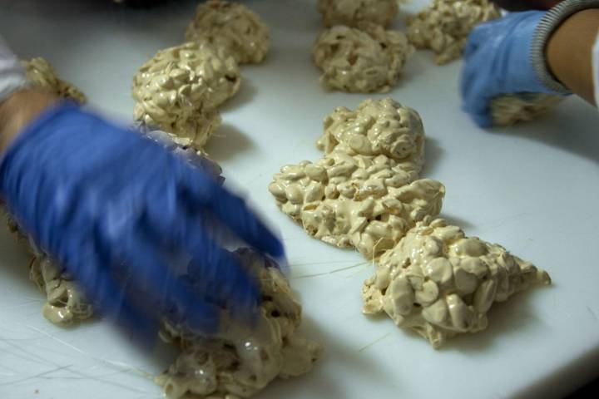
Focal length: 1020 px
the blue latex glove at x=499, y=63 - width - 10.5 cm.
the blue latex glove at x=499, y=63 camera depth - 89.9 cm.
